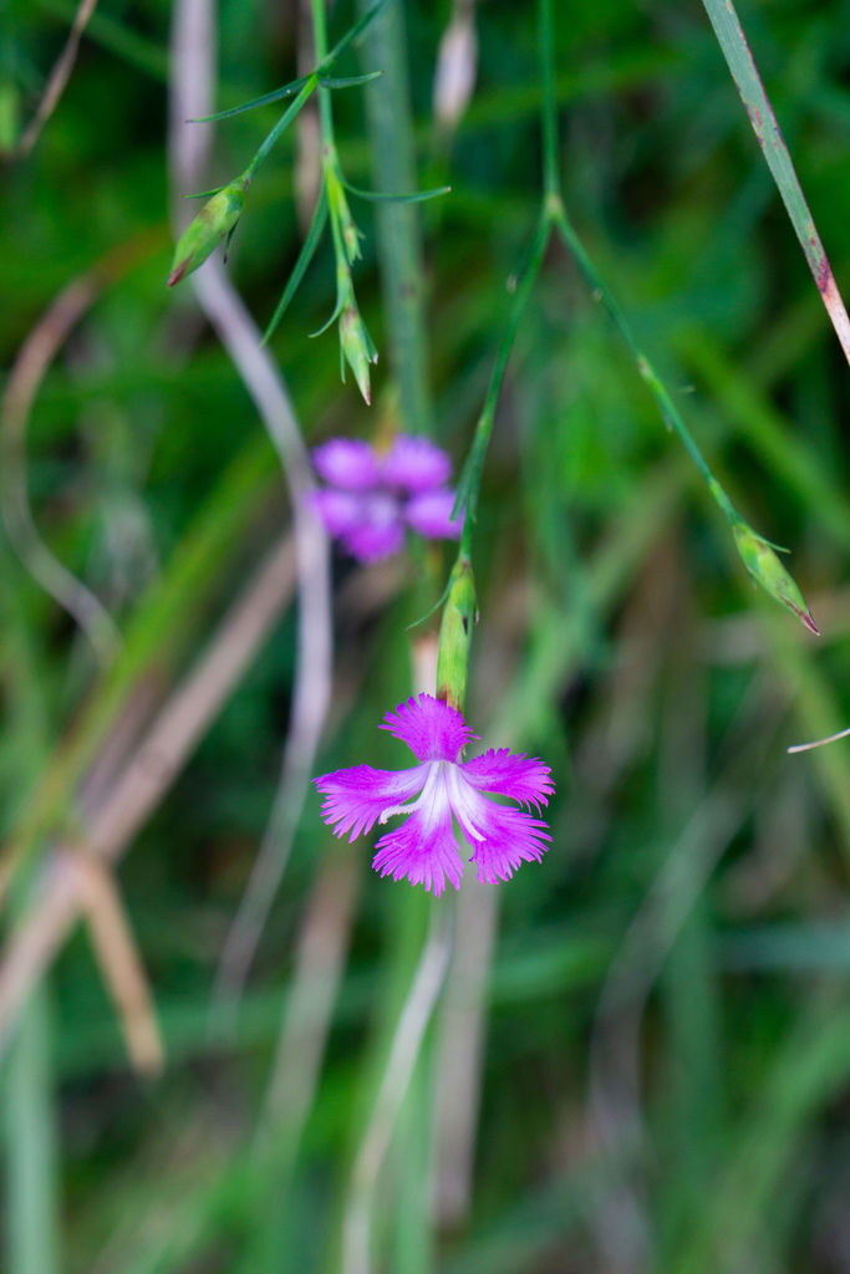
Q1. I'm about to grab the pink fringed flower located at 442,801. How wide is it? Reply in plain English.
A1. Something like 0.027 meters.

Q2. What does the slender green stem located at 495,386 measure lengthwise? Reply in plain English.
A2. around 0.044 meters

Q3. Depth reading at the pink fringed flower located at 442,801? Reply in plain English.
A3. It's roughly 0.191 meters from the lens.

